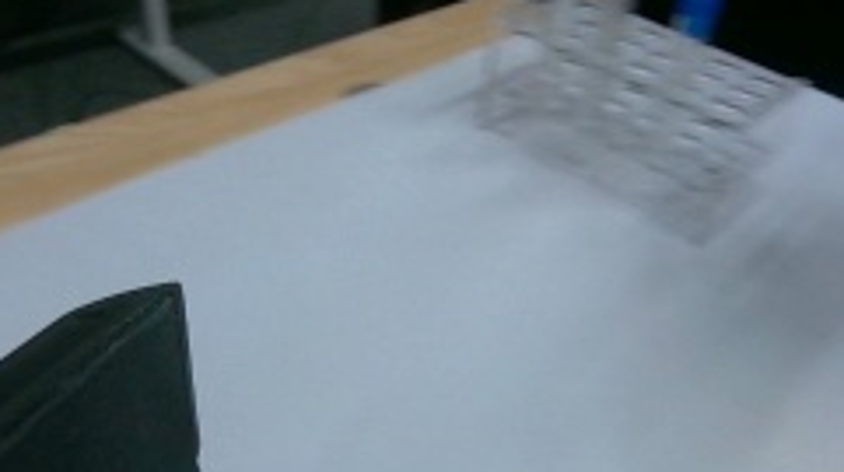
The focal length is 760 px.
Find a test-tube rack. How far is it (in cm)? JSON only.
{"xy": [625, 99], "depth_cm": 39.5}
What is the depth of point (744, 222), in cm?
42.2
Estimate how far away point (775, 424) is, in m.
0.31
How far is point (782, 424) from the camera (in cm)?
31.1
